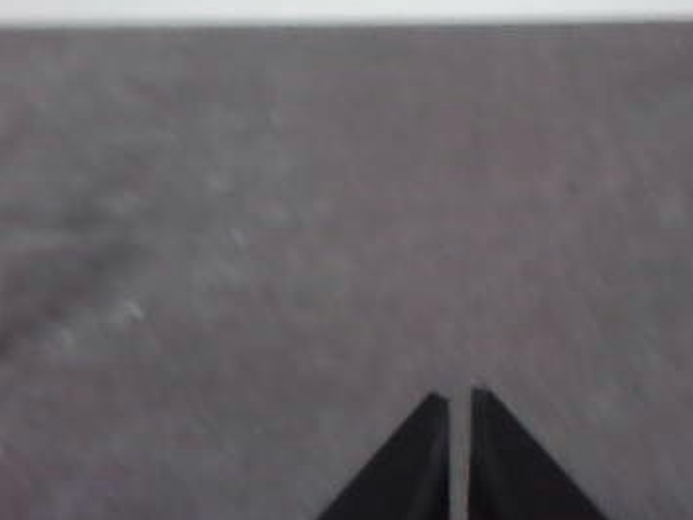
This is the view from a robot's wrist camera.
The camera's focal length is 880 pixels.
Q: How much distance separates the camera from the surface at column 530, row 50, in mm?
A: The depth is 627 mm.
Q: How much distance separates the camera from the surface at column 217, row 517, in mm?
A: The depth is 288 mm.
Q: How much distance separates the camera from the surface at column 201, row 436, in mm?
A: The depth is 319 mm.
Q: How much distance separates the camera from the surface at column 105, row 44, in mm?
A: The depth is 681 mm.
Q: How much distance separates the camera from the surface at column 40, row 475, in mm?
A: The depth is 310 mm.
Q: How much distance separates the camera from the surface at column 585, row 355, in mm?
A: The depth is 337 mm.
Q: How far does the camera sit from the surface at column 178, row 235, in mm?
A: 436 mm.
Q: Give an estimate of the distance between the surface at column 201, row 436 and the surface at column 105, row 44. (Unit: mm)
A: Approximately 444 mm.
